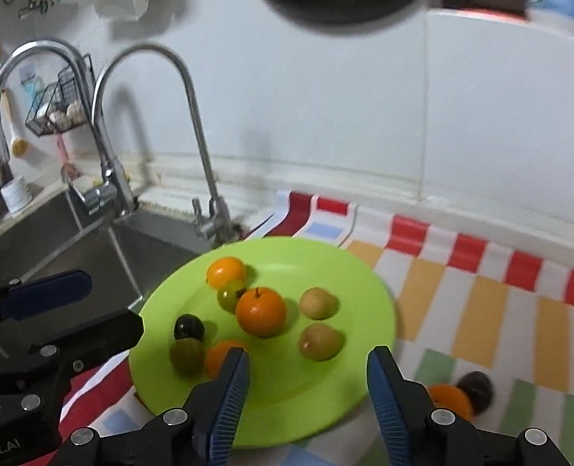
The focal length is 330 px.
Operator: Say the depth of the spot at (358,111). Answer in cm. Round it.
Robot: 33 centimetres
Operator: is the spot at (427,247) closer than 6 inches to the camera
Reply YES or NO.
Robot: NO
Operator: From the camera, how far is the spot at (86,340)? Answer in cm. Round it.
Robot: 10 centimetres
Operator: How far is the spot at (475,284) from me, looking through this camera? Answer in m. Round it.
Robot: 0.28 metres
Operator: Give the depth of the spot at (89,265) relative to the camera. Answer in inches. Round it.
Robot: 17 inches
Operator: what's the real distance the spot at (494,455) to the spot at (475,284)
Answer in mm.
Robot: 259 millimetres
